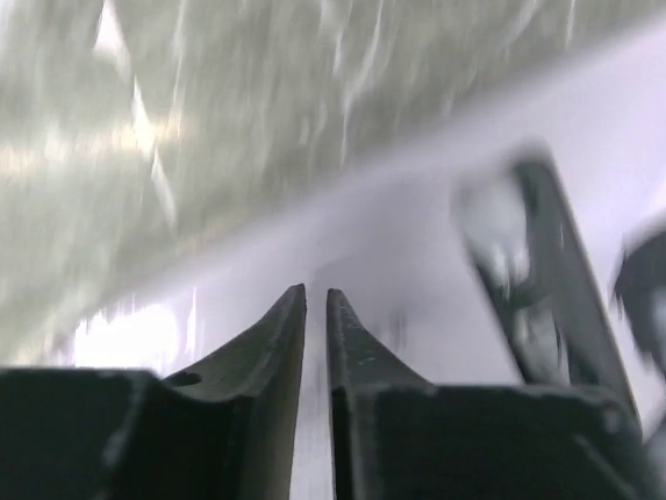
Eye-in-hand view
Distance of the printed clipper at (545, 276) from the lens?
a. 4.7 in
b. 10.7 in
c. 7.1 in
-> c.
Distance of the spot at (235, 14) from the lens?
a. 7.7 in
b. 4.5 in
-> a.
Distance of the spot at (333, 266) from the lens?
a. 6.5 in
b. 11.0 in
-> a.
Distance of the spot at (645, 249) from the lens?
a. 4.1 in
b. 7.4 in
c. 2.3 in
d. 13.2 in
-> b.
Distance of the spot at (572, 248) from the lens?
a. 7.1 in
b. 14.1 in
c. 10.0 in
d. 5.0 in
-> a.
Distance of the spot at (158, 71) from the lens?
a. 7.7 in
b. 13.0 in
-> a.
